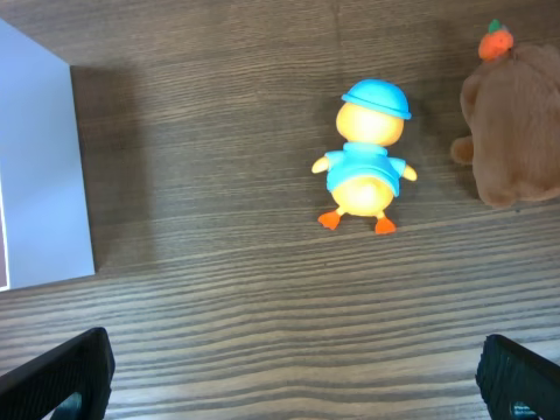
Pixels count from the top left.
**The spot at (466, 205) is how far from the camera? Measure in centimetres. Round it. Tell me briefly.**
Measured from the camera, the spot at (466, 205) is 30 cm away.

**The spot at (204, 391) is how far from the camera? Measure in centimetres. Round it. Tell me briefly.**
Measured from the camera, the spot at (204, 391) is 32 cm away.

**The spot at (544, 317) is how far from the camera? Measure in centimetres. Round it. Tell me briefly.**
Measured from the camera, the spot at (544, 317) is 29 cm away.

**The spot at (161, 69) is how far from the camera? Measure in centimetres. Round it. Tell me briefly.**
Measured from the camera, the spot at (161, 69) is 34 cm away.

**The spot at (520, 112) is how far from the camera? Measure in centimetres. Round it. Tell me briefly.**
Measured from the camera, the spot at (520, 112) is 23 cm away.

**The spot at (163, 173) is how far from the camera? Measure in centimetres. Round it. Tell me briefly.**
Measured from the camera, the spot at (163, 173) is 33 cm away.

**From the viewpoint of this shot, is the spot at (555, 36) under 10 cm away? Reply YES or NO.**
NO.

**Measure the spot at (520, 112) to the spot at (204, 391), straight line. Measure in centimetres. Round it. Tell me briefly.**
The straight-line distance between the spot at (520, 112) and the spot at (204, 391) is 32 cm.

